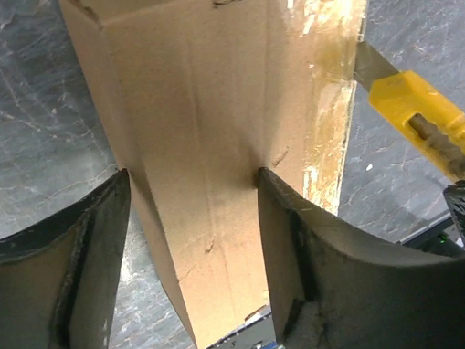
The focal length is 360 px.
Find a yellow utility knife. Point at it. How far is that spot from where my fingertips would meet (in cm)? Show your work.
Where the fingertips would meet: at (191, 180), depth ≈ 14.9 cm
Yellow utility knife: at (436, 127), depth ≈ 11.8 cm
Ahead = object depth - fingertip depth = 11.8 - 14.9 = -3.1 cm
Right of the fingertips ≈ 8.1 cm
Down from the fingertips ≈ -2.1 cm
Distance = √(ahead² + right² + down²) = √((-3.1)² + 8.1² + (-2.1)²) = 8.9 cm
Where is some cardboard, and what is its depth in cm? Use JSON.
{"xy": [215, 49], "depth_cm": 10.2}
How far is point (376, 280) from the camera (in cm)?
5.0
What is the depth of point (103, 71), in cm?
10.2
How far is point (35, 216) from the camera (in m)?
0.158
